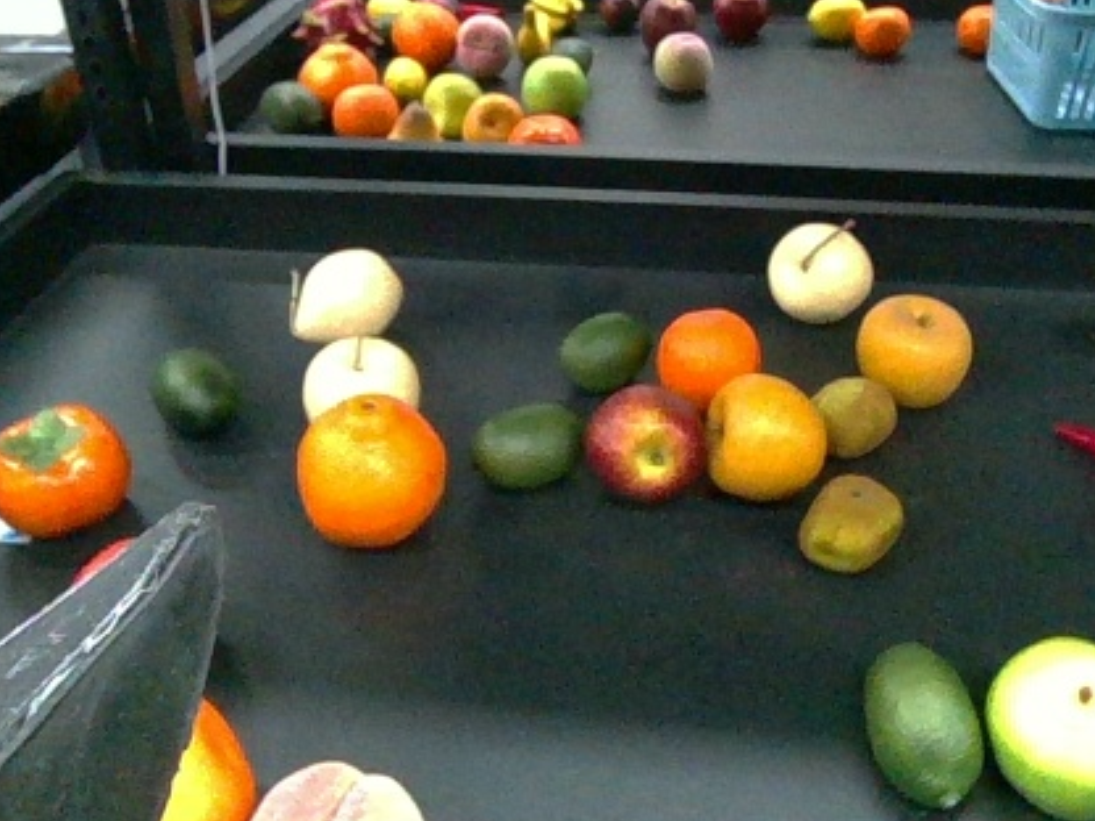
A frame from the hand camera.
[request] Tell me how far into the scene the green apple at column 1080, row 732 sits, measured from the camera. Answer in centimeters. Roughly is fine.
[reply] around 51 centimeters
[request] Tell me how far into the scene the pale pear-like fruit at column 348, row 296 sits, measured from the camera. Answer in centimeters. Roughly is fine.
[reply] around 86 centimeters
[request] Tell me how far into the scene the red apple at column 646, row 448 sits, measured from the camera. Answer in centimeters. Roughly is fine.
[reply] around 70 centimeters
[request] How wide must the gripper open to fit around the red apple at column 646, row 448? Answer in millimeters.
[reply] around 81 millimeters
